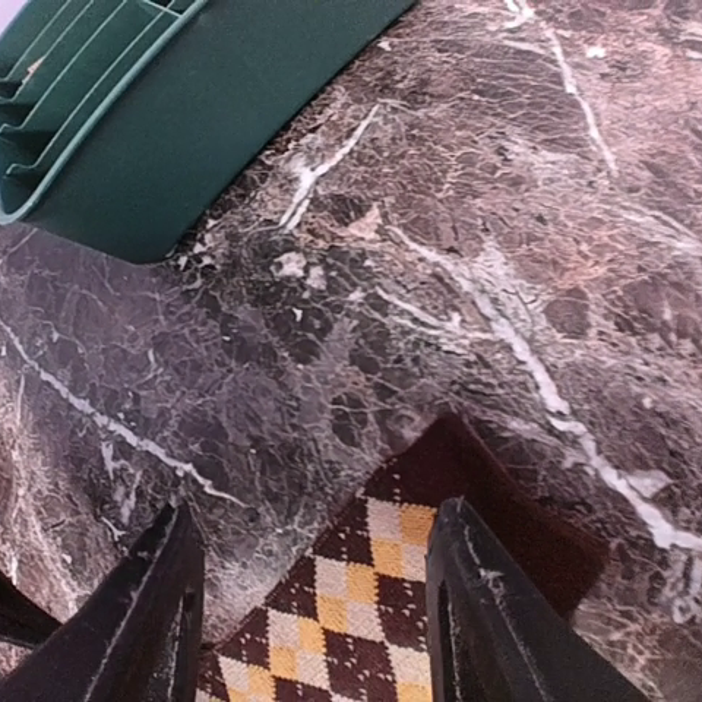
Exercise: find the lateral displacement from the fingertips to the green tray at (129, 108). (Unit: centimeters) 7.1 to the left
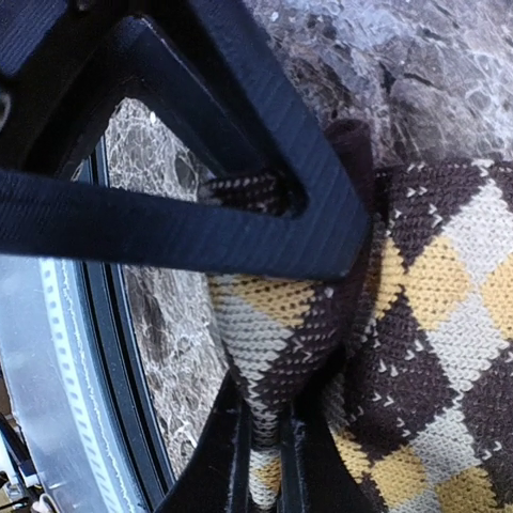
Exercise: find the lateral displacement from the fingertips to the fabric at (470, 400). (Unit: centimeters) 3.8 to the right
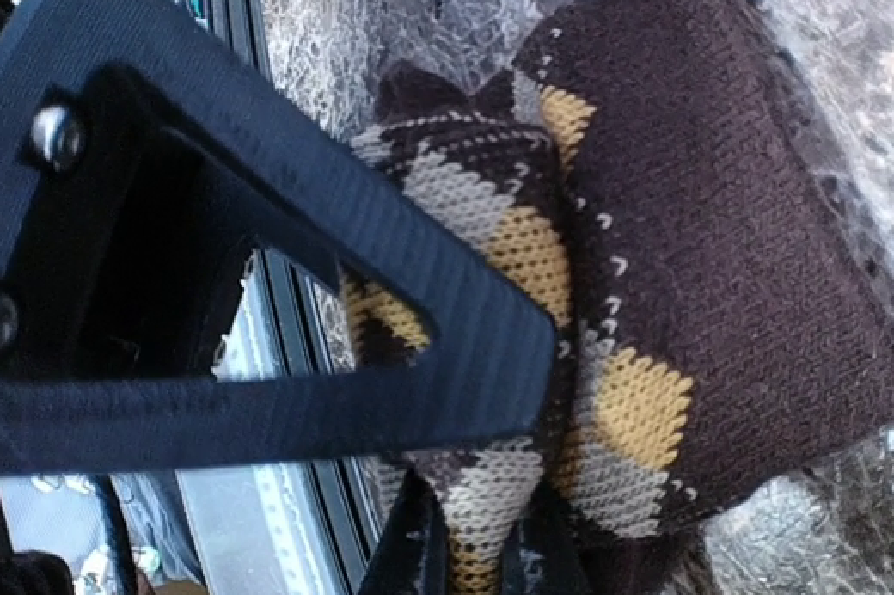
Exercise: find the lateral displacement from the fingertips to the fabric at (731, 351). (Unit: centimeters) 3.1 to the right
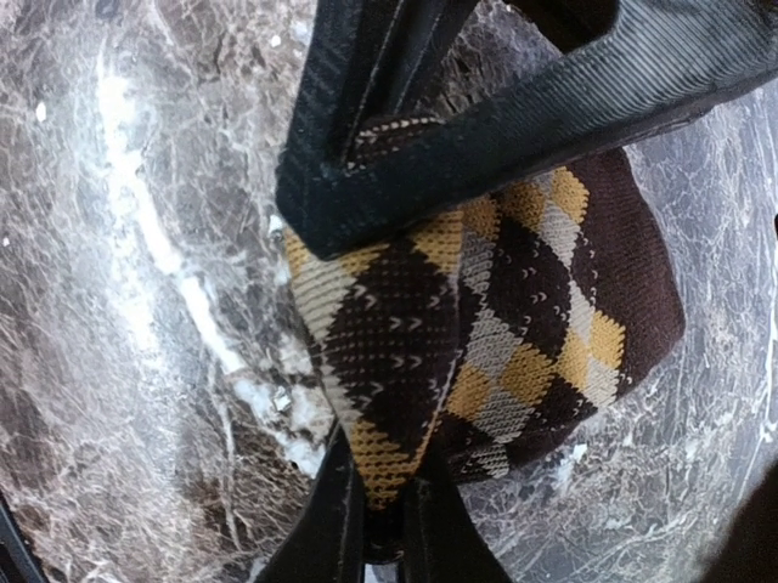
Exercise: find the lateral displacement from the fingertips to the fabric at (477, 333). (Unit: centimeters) 2.0 to the right
